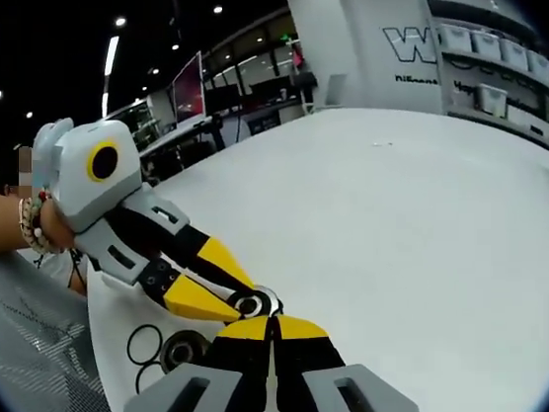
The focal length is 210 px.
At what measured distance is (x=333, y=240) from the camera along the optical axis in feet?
0.642

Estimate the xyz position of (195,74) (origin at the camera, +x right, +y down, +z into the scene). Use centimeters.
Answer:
(-26.2, -44.0, 56.0)

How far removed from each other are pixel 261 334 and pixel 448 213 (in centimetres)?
23.3

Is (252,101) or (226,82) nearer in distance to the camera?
(252,101)

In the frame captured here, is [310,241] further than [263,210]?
No

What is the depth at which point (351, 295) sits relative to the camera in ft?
0.456

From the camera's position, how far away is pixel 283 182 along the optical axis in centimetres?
33.3

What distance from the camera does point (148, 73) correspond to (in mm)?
3333

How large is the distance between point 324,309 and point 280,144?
0.475 metres

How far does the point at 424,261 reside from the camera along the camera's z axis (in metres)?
0.142

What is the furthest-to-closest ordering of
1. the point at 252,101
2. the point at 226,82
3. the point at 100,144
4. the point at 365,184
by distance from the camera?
the point at 226,82
the point at 252,101
the point at 365,184
the point at 100,144

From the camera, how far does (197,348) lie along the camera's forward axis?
9.2 centimetres

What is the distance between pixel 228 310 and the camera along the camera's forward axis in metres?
0.116

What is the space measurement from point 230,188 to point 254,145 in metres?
0.284

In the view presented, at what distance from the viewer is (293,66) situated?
225.8cm

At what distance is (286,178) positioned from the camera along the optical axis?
345 mm

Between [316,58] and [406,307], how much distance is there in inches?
104.75

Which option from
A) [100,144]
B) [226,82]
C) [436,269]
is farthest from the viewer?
[226,82]

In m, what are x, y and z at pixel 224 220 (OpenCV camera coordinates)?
(-0.067, 0.020, 0.274)

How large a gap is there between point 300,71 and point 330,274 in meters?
2.723

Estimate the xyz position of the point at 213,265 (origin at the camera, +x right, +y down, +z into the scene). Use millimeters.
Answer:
(-42, 41, 136)

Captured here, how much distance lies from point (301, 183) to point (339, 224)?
118 millimetres

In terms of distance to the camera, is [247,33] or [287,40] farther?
[247,33]
